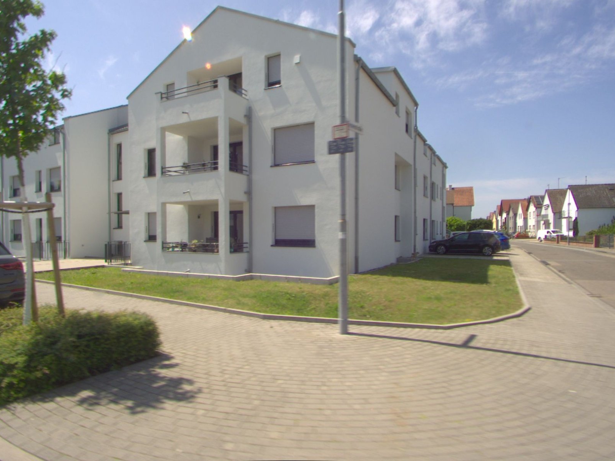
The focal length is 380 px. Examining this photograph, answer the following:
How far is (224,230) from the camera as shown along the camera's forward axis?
1333cm

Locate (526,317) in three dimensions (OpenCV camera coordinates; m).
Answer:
(3.90, 1.50, 6.91)

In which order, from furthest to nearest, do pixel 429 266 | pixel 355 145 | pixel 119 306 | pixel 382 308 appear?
pixel 429 266 → pixel 382 308 → pixel 119 306 → pixel 355 145

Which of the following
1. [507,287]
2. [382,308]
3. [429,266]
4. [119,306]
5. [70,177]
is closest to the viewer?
[119,306]

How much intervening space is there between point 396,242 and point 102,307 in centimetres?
1781

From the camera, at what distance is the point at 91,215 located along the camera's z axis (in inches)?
850

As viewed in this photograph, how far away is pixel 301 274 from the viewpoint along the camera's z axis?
44.7 ft

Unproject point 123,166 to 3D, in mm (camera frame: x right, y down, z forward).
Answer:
(-11007, -3658, 22054)

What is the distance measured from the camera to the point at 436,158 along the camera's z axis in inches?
1204

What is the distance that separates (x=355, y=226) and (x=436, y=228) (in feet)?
63.5

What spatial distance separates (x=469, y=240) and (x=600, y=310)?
16.4 meters

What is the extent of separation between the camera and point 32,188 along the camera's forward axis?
23.1 meters

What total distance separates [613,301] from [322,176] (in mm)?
8572

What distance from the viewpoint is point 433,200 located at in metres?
29.3

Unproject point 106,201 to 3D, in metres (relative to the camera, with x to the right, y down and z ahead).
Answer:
(-12.22, -1.69, 22.35)

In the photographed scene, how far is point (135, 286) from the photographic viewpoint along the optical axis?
392 inches

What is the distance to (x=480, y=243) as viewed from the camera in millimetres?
23734

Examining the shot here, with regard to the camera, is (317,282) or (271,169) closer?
(317,282)

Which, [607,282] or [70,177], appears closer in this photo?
[607,282]

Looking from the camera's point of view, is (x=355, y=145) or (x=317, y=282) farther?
(x=317, y=282)

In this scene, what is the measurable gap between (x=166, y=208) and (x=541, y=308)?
12783 millimetres

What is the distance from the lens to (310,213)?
1372 cm

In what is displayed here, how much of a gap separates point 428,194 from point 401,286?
17749 mm
